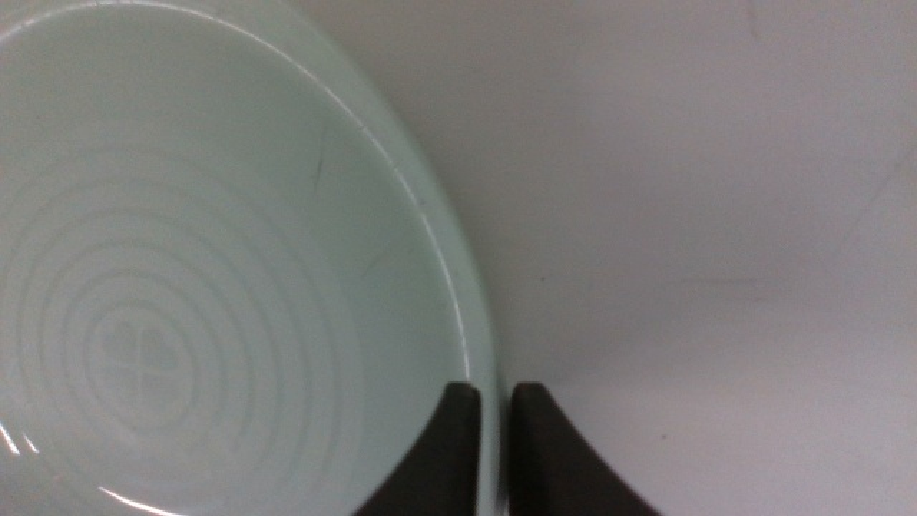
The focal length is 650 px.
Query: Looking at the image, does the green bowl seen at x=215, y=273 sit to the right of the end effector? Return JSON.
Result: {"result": false}
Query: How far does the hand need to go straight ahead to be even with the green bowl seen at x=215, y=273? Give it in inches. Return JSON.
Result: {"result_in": 1.6}
